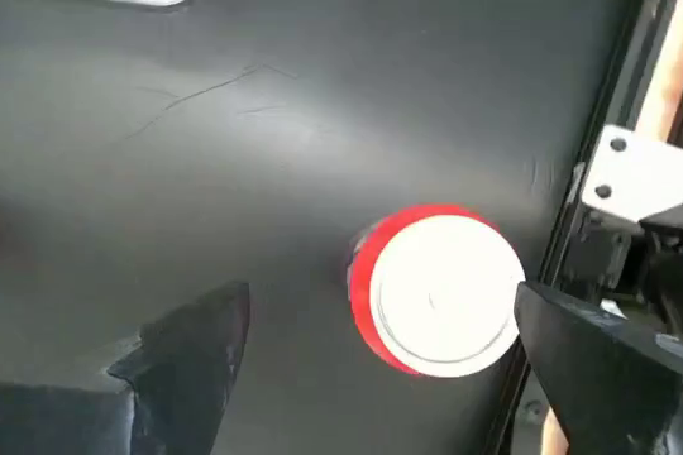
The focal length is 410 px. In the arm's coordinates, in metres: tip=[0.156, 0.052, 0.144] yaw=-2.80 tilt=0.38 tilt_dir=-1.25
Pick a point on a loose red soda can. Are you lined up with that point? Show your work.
Loose red soda can: at (435, 310)
Going straight down, the gripper lands at: (376, 290)
Gap right in the image ≈ 0.018 m
Gap up in the image ≈ -0.005 m
Image right, in the arm's axes = (cos(yaw), sin(yaw)) = (cos(-2.80), sin(-2.80)) = (-0.942, -0.335)
Image up, in the arm's axes = (-sin(yaw), cos(yaw)) = (0.335, -0.942)
Move = gap right × image right + gap up × image up = 0.018 × (-0.942, -0.335) + (-0.005) × (0.335, -0.942) = (-0.019, -0.001) m
Goal = tip + move = (0.156, 0.052) + (-0.019, -0.001) = (0.137, 0.051) m
Length of the move = √((-0.019)² + (-0.001)²) = 0.019 m
Lined up (within 0.02 m)? 0.019 < 0.02, so yes
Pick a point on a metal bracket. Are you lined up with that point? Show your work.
Metal bracket: at (648, 164)
Going straight down, the gripper lands at: (376, 290)
Gap right in the image ≈ 0.170 m
Gap up in the image ≈ 0.060 m
Image right, in the arm's axes = (cos(yaw), sin(yaw)) = (cos(-2.80), sin(-2.80)) = (-0.942, -0.335)
Image up, in the arm's axes = (-sin(yaw), cos(yaw)) = (0.335, -0.942)
Move = gap right × image right + gap up × image up = 0.170 × (-0.942, -0.335) + 0.060 × (0.335, -0.942) = (-0.140, -0.113) m
Goal = tip + move = (0.156, 0.052) + (-0.140, -0.113) = (0.016, -0.061) m
Length of the move = √((-0.140)² + (-0.113)²) = 0.180 m
Lined up (within 0.02 m)? 0.180 ≥ 0.02, so no
